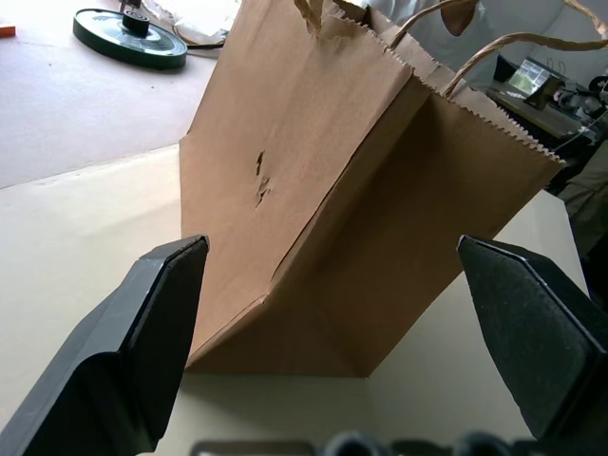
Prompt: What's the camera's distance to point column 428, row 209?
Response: 12.5 cm

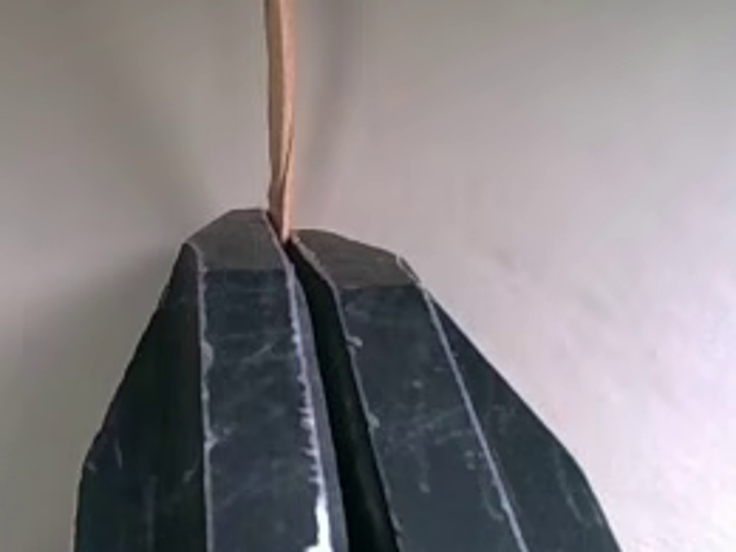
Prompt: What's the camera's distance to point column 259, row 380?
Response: 6.9 cm

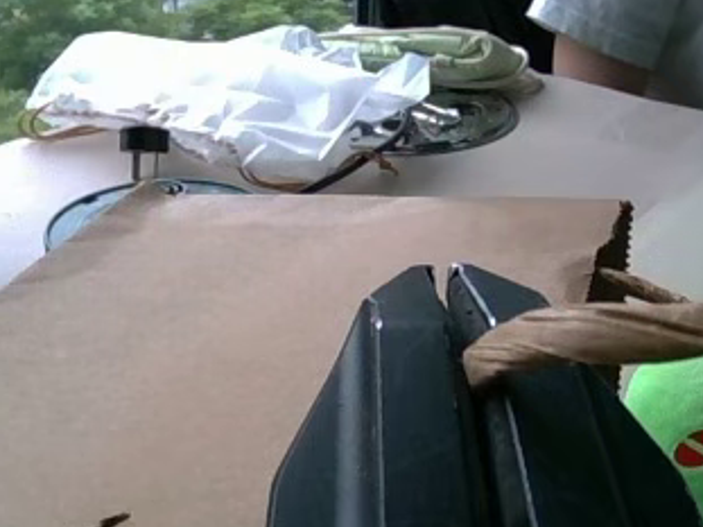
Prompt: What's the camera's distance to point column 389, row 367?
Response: 7.0 cm

